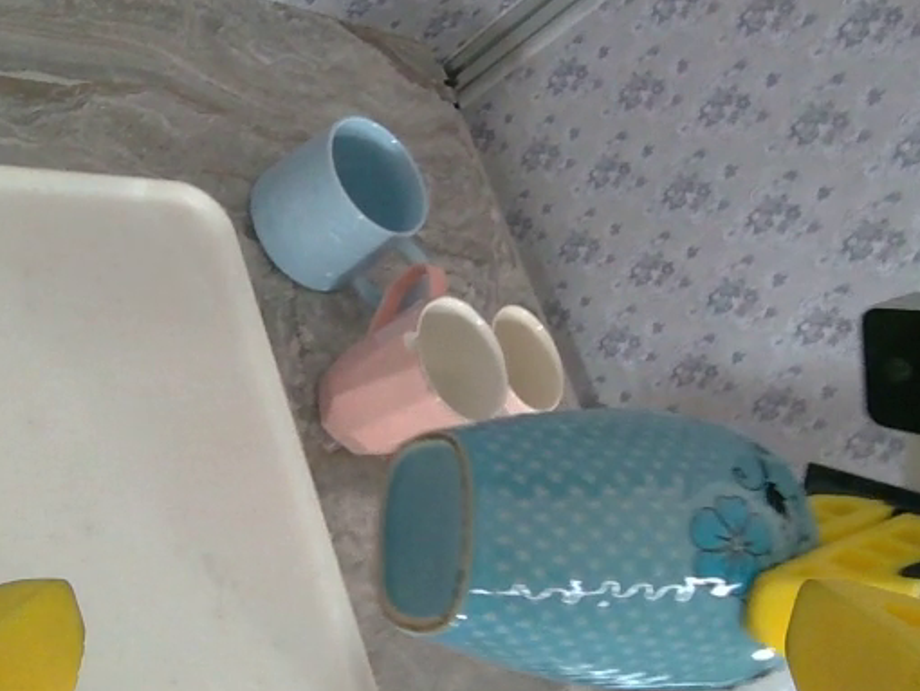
**If this photo were turned upside down, would the mug at pixel (585, 547) show up to the left or right of the light-blue cup at pixel (340, 204)?**
left

**Trading the positions of the mug at pixel (585, 547) and the light-blue cup at pixel (340, 204), which of them, the light-blue cup at pixel (340, 204) or the mug at pixel (585, 547), moves to the left?**
the mug

**Would the part of the tray at pixel (64, 408) survive a crop that discards the left half of the image?**
no

**Would the part of the tray at pixel (64, 408) be in the half of this photo touching the neighbouring image if the neighbour went on the right?**
no

